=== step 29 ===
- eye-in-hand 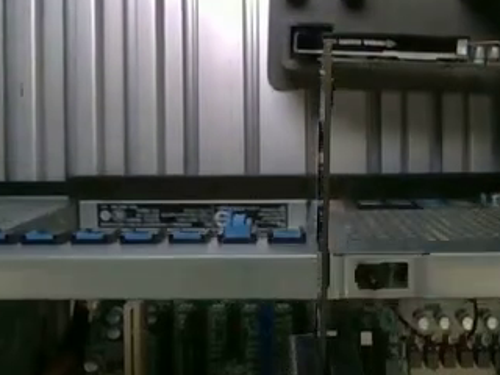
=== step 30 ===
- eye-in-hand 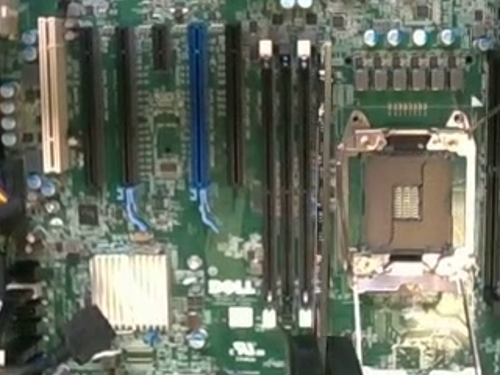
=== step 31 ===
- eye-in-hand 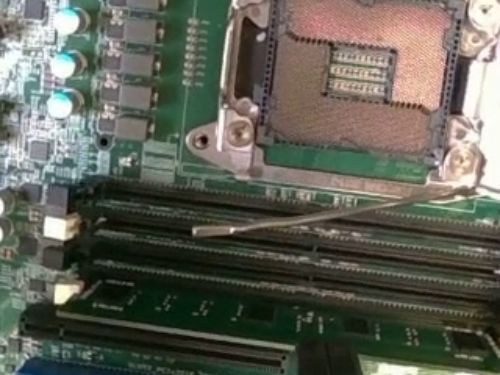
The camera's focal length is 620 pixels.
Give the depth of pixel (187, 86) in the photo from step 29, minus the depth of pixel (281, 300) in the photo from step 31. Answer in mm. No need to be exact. 193 millimetres
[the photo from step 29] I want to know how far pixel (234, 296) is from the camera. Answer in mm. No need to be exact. 236 millimetres
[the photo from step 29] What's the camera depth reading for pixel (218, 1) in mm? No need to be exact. 392 millimetres
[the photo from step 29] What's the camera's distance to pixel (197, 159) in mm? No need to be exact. 405 millimetres
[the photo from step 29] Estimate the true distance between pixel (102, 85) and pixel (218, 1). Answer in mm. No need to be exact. 94 millimetres
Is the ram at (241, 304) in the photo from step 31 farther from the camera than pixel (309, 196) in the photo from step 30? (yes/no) no
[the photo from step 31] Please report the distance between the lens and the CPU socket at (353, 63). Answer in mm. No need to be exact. 192 millimetres
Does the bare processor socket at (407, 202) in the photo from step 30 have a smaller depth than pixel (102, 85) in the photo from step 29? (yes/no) yes
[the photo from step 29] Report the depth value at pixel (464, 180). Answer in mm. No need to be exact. 382 millimetres
